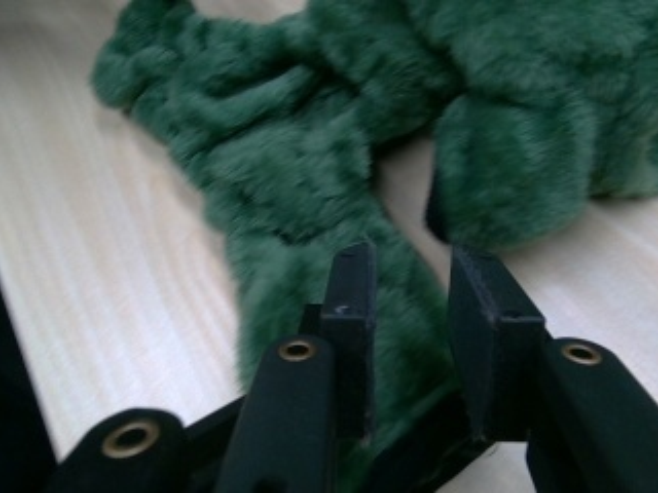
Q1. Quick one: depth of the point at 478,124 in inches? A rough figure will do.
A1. 5 inches.

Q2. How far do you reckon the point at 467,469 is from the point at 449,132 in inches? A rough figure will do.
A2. 4 inches.

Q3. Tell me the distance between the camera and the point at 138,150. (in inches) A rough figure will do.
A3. 8 inches.

